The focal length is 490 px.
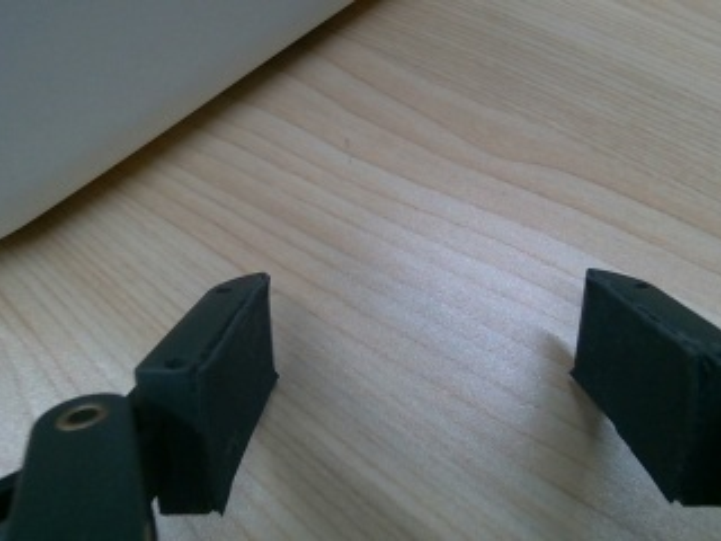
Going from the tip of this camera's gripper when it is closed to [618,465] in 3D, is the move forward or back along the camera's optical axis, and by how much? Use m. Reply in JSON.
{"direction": "back", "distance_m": 0.018}

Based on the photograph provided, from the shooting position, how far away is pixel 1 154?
0.100 m

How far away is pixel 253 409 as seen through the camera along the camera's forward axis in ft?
0.264

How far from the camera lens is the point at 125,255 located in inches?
4.85

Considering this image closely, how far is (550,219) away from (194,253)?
0.295ft

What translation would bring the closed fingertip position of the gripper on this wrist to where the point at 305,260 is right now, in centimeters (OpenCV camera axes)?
(-2.8, -0.9, 0.9)

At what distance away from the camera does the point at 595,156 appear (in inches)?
5.24

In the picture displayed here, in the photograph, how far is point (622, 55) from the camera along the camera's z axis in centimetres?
15.4

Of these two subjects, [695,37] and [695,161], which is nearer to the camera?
[695,161]

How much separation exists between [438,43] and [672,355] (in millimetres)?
129

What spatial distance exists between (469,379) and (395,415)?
18mm

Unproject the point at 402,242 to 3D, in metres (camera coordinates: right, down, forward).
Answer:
(0.011, -0.007, 0.122)

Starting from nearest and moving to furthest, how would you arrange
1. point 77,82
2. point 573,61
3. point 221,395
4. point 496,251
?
point 221,395 < point 77,82 < point 496,251 < point 573,61

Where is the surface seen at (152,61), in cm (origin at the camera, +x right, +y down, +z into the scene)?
(-4.8, -4.8, 11.4)

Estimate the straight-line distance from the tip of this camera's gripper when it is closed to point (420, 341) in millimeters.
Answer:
10

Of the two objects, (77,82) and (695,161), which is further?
(695,161)

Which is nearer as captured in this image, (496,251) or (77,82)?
(77,82)

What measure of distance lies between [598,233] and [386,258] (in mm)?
54

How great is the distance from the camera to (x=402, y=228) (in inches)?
4.87

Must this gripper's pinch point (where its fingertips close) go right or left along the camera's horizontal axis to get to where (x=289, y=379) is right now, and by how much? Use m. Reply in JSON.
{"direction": "left", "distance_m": 0.030}

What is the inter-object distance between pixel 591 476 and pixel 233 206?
0.103 m

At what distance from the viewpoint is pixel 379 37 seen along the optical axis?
0.162 m

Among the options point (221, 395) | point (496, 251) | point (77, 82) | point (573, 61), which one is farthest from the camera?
point (573, 61)

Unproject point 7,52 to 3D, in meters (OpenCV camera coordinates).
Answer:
(-0.056, -0.035, 0.080)

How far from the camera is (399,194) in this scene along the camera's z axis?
129 millimetres

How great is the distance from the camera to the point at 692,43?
155mm
